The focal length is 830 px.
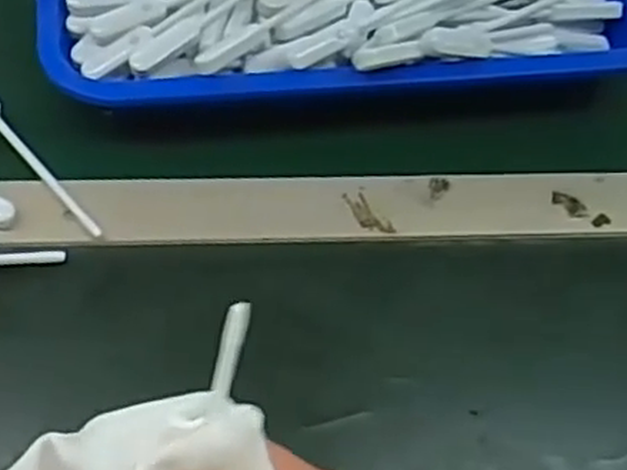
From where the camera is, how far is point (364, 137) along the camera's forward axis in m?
0.58

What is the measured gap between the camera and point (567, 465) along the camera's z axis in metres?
0.40

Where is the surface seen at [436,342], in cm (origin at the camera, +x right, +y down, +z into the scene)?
(5.6, 5.2, 42.2)

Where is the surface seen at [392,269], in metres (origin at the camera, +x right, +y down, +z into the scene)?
(0.036, 0.017, 0.438)

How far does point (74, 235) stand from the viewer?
0.42m

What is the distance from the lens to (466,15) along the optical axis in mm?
512

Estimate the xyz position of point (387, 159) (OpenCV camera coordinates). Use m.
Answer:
(0.045, -0.052, 0.577)

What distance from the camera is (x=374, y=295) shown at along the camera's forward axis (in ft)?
1.43

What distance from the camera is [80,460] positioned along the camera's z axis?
30.1 cm

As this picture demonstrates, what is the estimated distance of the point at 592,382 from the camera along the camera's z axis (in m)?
0.42

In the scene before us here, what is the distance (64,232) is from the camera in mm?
416

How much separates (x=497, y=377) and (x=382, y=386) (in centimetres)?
5.4

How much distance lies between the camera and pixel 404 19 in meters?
0.48
